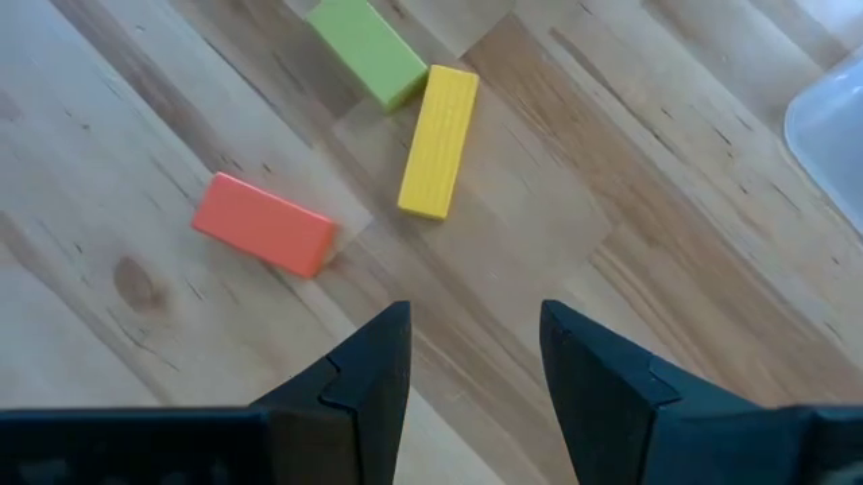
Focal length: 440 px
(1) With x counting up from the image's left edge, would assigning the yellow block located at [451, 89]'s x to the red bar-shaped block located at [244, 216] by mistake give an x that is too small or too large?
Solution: Too large
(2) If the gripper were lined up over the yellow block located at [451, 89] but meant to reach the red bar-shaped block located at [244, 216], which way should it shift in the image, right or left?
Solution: Left
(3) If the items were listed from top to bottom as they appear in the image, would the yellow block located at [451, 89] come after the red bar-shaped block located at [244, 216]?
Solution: No
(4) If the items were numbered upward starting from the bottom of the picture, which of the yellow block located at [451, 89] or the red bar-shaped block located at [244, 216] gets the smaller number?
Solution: The red bar-shaped block
